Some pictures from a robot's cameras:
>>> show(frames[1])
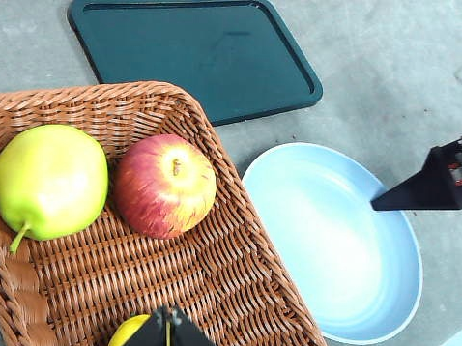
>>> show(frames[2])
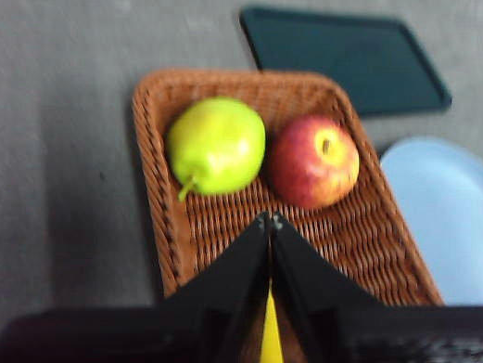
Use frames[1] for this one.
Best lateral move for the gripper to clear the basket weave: right.
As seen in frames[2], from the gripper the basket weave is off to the right.
